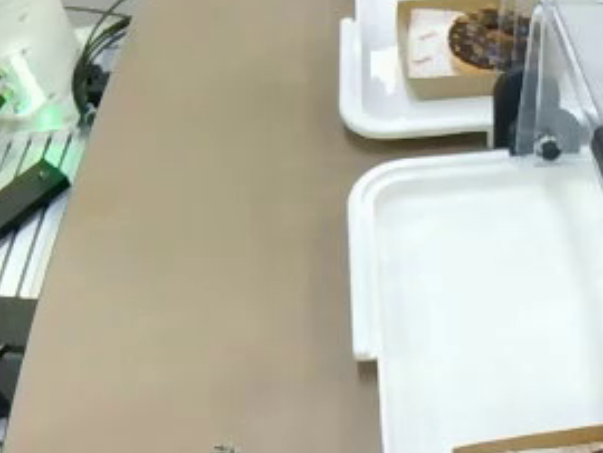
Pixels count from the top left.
* **camera-to-point at <365, 121> distance:** 67 centimetres
* **3D dist the point at <365, 121> to the point at <572, 271>:** 22 centimetres
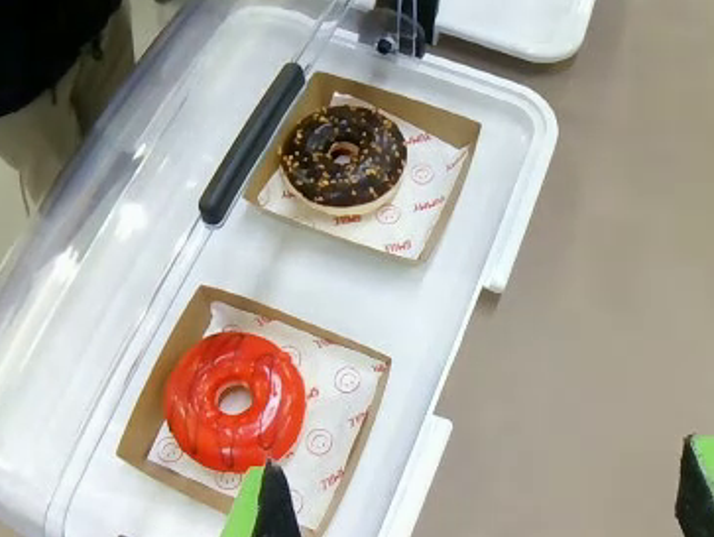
* **camera-to-point at <593, 366> distance:** 52 centimetres
* **3D dist the point at <174, 390> to the point at <449, 280>:** 21 centimetres
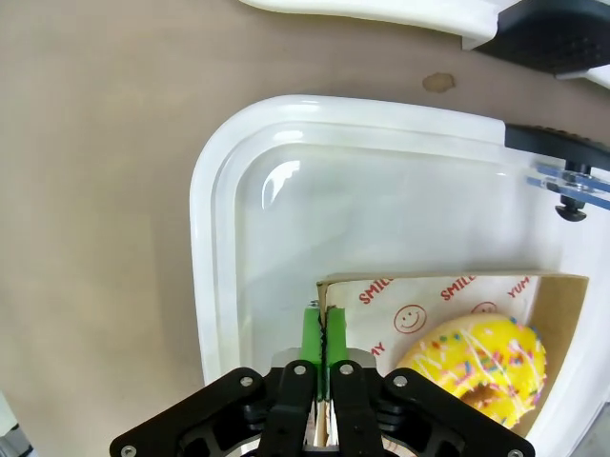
* **camera-to-point at <527, 114> distance:** 15 centimetres
* **3D dist the point at <274, 29> to the point at <61, 167>:** 13 centimetres
